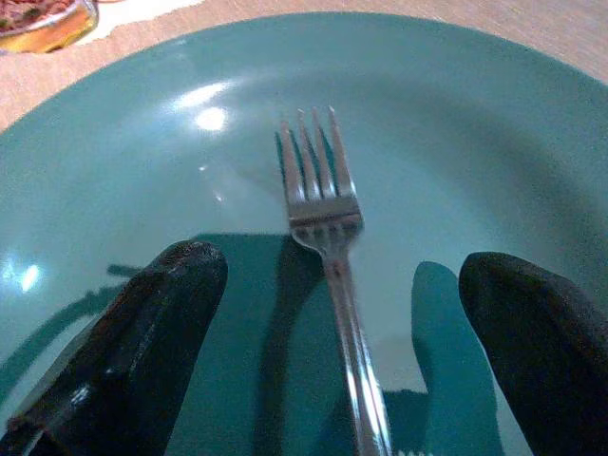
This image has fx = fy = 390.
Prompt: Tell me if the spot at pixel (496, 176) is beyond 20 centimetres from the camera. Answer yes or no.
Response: No

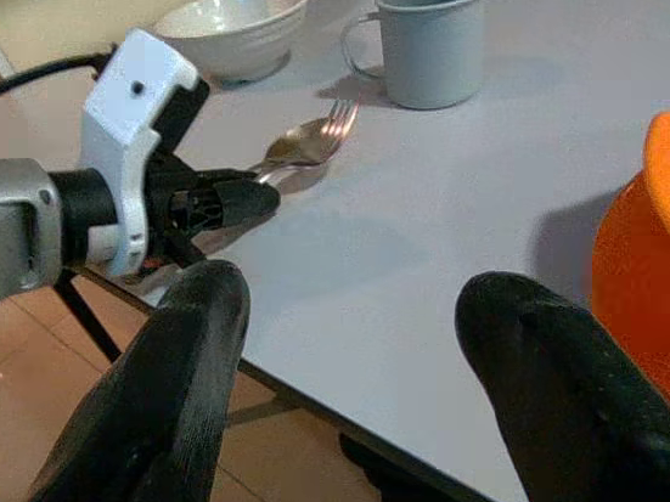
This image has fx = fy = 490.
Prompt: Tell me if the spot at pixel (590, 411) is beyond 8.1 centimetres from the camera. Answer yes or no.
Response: No

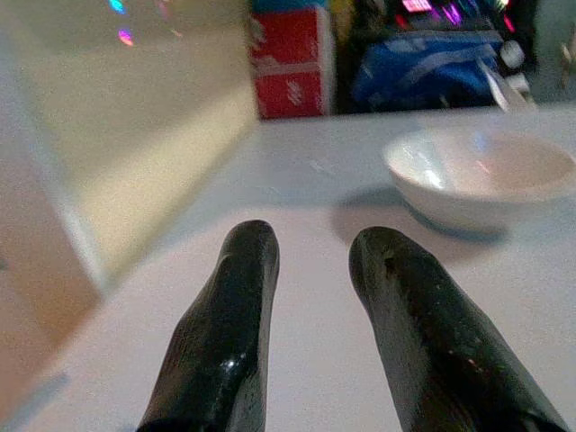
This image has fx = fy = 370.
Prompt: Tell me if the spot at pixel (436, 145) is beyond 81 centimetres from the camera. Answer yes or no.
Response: No

